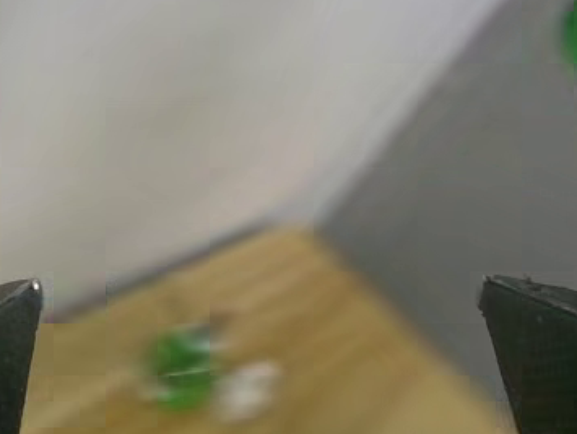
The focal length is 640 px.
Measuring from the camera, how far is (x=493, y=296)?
10.6 centimetres

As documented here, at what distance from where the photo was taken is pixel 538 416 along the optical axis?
89 mm

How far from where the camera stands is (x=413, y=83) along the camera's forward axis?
0.73 meters

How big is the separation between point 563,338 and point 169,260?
0.45 meters

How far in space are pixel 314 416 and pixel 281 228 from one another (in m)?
0.24

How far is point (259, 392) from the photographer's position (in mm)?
428

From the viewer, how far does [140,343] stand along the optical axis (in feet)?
1.40

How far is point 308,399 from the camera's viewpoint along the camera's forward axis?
1.565 ft

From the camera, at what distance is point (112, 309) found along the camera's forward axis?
44.1cm

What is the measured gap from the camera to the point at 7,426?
8.0 cm

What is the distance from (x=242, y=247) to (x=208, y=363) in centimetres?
20.3

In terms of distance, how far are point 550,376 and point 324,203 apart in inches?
28.71

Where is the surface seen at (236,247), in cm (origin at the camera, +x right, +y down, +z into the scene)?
(-4.9, 2.8, 58.8)

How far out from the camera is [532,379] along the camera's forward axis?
3.62 inches

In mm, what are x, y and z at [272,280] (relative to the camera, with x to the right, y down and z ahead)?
(-16, 56, 574)

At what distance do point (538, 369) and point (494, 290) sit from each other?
17 millimetres

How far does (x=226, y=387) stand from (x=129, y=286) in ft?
0.38

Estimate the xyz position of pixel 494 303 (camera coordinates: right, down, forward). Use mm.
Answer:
(32, 14, 105)
